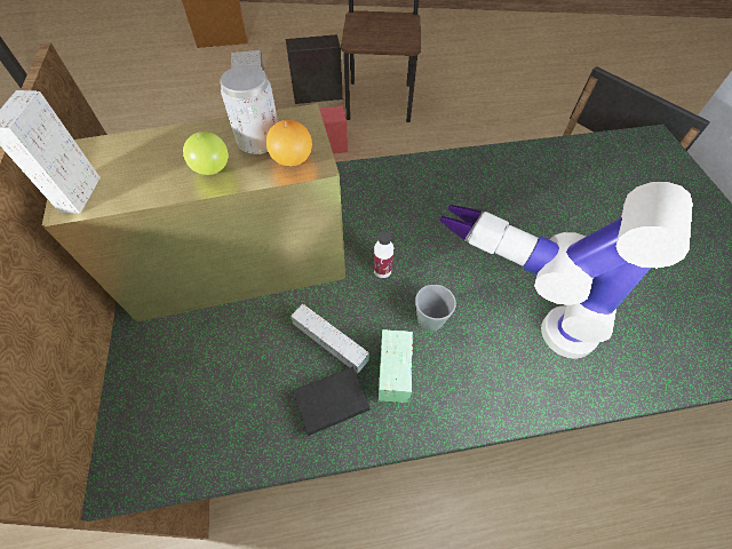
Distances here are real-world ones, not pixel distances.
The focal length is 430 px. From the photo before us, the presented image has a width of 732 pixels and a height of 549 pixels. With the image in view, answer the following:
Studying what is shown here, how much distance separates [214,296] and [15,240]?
0.39 metres

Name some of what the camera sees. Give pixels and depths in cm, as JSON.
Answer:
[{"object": "jar", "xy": [248, 106], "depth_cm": 73.8}, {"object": "bottle", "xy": [383, 255], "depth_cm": 102.1}, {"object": "box", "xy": [331, 337], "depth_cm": 96.3}]

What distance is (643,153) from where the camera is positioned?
4.491ft

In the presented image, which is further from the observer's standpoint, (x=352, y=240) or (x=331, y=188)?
(x=352, y=240)

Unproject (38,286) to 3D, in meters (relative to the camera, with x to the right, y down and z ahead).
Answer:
(-0.598, 0.022, 0.779)

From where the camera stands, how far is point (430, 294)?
1.01m

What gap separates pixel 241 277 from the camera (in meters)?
0.99

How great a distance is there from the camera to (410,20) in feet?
8.14

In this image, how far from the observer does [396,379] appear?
878 mm

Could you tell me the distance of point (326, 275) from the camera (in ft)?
3.50

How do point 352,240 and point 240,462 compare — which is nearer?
point 240,462

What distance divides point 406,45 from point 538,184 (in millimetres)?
1463

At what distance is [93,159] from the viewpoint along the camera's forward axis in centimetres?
82.1

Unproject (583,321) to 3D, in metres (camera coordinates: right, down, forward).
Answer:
(0.447, 0.097, 0.875)

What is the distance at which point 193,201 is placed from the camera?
0.77 meters

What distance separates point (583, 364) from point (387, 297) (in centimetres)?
47.9

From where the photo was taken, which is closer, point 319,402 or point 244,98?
point 244,98

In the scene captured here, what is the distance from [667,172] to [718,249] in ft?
0.98
